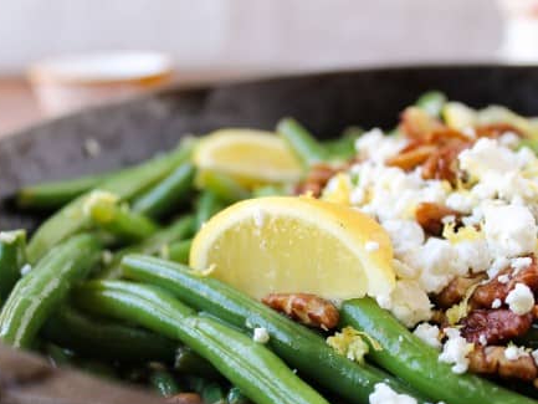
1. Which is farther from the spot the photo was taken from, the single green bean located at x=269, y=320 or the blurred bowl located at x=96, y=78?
the blurred bowl
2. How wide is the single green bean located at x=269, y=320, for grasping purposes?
0.008 m
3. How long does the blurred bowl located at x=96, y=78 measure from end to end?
0.074 m
